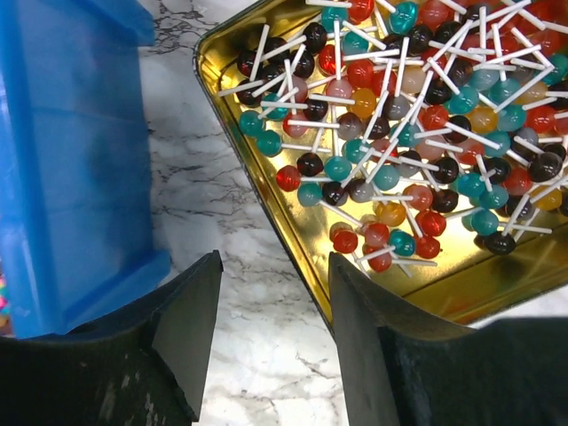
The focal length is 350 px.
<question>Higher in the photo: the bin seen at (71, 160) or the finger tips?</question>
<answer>The bin seen at (71, 160) is higher in the photo.</answer>
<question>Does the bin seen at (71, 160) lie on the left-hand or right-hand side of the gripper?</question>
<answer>It's left for the bin seen at (71, 160).</answer>
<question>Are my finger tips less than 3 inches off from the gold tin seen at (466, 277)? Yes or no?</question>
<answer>no</answer>
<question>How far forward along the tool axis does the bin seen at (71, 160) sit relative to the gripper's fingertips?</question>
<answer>Roughly 2.2 centimeters.</answer>
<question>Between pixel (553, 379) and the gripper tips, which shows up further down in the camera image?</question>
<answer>Pixel (553, 379) is further down in the camera image.</answer>
